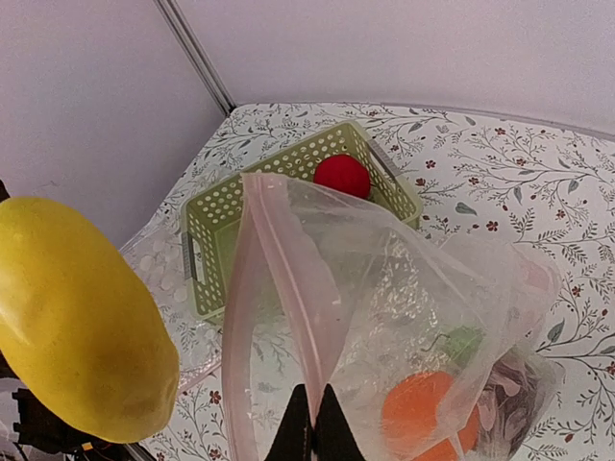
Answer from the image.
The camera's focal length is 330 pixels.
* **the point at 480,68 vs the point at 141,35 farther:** point at 141,35
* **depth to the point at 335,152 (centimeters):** 49.9
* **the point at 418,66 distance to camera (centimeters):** 51.3
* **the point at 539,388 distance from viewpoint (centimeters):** 24.7
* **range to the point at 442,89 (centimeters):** 53.1
